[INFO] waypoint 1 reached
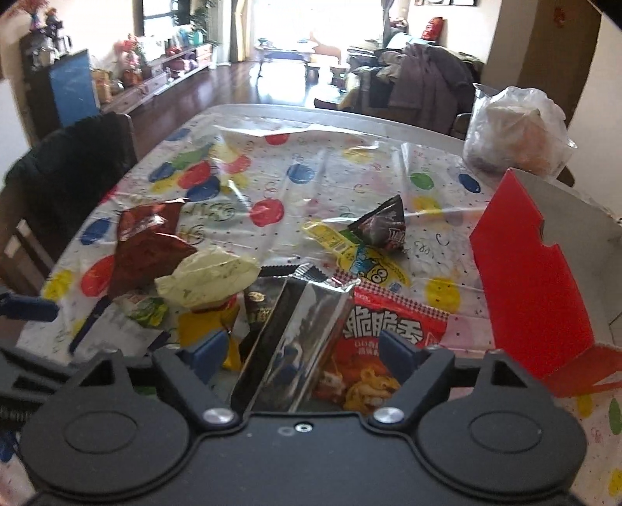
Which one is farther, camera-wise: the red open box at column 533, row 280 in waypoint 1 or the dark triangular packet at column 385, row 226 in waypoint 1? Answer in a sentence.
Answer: Of the red open box at column 533, row 280 in waypoint 1 and the dark triangular packet at column 385, row 226 in waypoint 1, the one farther from the camera is the dark triangular packet.
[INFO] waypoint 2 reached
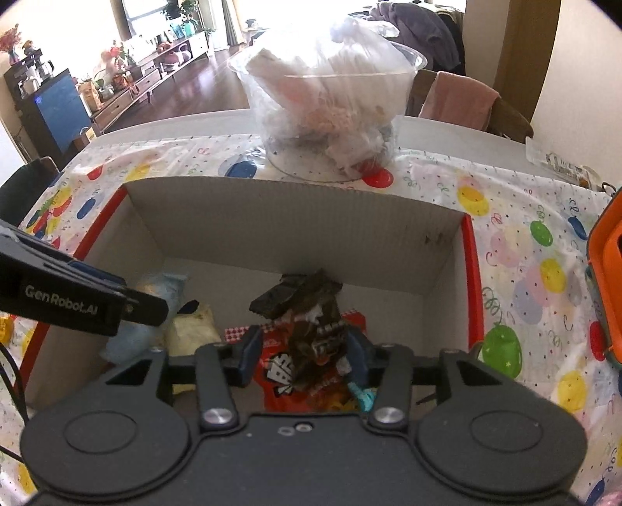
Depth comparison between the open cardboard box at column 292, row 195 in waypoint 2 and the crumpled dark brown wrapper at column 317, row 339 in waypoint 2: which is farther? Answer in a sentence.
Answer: Seen from the camera, of the open cardboard box at column 292, row 195 in waypoint 2 and the crumpled dark brown wrapper at column 317, row 339 in waypoint 2 the further one is the open cardboard box.
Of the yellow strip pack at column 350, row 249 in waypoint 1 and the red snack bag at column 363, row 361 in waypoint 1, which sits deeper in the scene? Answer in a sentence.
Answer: Between the yellow strip pack at column 350, row 249 in waypoint 1 and the red snack bag at column 363, row 361 in waypoint 1, the one lying at greater depth is the yellow strip pack.
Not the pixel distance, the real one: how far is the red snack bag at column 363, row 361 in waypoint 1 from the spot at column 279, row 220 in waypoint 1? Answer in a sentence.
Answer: The straight-line distance between the red snack bag at column 363, row 361 in waypoint 1 and the spot at column 279, row 220 in waypoint 1 is 18.0 cm.
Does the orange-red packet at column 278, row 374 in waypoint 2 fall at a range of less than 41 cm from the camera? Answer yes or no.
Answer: Yes
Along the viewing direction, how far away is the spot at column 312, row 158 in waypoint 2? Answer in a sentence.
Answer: The camera is separated from the spot at column 312, row 158 in waypoint 2 by 36.4 cm.
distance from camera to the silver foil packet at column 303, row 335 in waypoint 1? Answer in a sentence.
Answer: In camera coordinates, the silver foil packet at column 303, row 335 in waypoint 1 has a depth of 17.0 cm.
